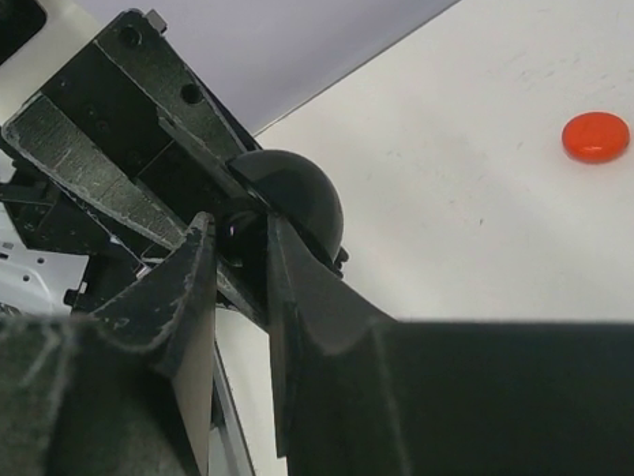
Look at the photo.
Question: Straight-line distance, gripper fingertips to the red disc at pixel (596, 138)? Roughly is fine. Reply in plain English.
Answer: Right now, the red disc at pixel (596, 138) is 419 mm from the gripper tips.

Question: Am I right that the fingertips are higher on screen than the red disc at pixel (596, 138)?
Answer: No.

